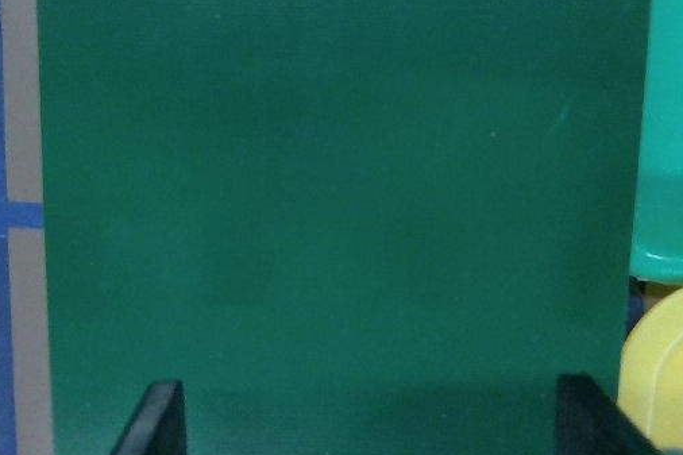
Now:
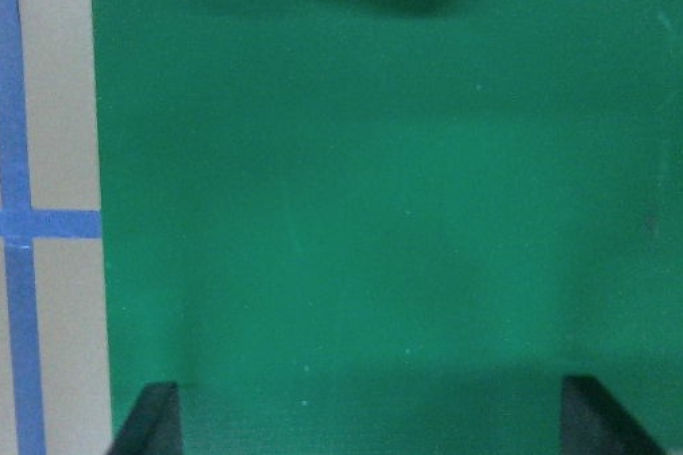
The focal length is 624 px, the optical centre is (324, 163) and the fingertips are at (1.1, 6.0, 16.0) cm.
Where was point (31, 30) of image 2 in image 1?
[11, 37]
